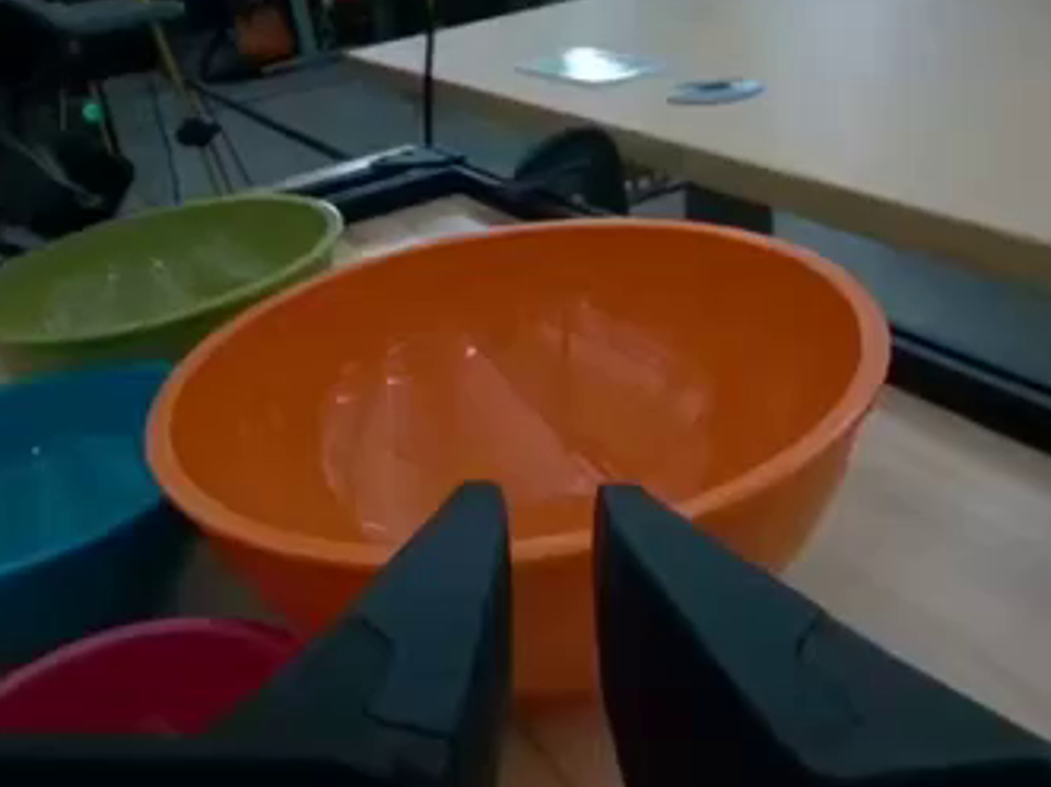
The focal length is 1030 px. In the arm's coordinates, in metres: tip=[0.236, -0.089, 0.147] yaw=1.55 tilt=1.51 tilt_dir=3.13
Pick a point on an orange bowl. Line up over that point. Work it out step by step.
Orange bowl: at (535, 414)
Going straight down, the gripper lands: below the picture
Gap right in the picture ≈ 0.003 m
Gap up in the picture ≈ 0.245 m
Picture right, in the arm's axes = (cos(yaw), sin(yaw)) = (cos(1.55), sin(1.55)) = (0.021, 1.000)
Picture up, in the arm's axes = (-sin(yaw), cos(yaw)) = (-1.000, 0.021)
Move = gap right · picture right + gap up · picture up = 0.003 · (0.021, 1.000) + 0.245 · (-1.000, 0.021) = (-0.245, 0.008) m
New position = tip + move = (0.236, -0.089) + (-0.245, 0.008) = (-0.009, -0.081) m
Length of the move = √((-0.245)² + 0.008²) = 0.245 m
Lined up to begin with (within 0.02 m)? 0.245 ≥ 0.02, so no
